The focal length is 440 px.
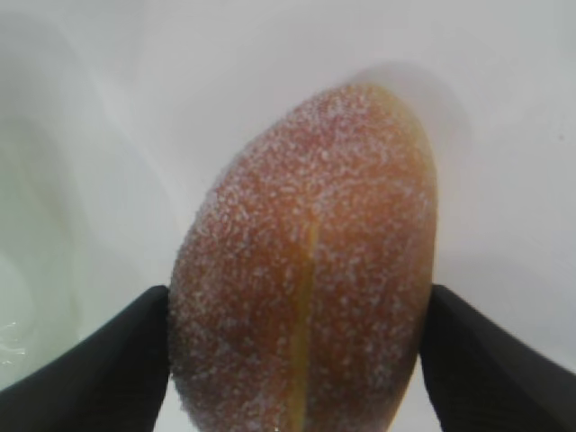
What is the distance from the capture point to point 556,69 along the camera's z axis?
112 mm

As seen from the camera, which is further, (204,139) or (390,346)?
(204,139)

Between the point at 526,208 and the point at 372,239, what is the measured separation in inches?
2.34

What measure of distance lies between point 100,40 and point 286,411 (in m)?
0.13

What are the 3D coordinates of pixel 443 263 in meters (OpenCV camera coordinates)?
(0.047, 0.019, 0.135)

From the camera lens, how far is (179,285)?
0.328 ft

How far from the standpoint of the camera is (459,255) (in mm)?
133

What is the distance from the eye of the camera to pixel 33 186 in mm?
184

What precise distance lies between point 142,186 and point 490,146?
0.12m

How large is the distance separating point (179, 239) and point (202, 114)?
4.9cm

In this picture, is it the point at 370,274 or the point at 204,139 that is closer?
the point at 370,274

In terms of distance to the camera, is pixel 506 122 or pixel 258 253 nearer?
pixel 258 253

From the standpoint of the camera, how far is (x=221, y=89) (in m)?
0.14

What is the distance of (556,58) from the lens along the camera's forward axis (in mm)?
112

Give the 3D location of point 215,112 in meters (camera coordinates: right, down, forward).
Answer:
(-0.025, -0.030, 0.147)

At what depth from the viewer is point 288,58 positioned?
5.29 inches

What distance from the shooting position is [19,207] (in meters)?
0.19

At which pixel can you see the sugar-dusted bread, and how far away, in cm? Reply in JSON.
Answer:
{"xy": [306, 271], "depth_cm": 8.7}
